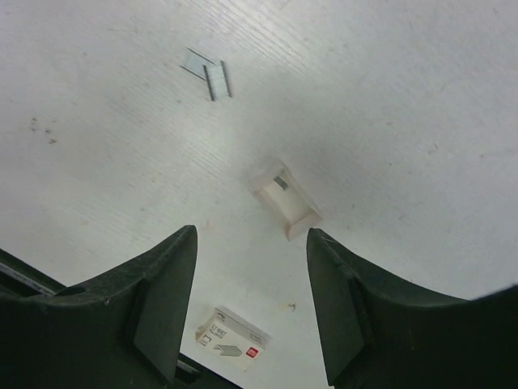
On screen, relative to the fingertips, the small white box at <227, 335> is lower.
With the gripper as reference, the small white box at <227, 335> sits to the left.
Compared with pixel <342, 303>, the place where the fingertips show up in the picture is higher.
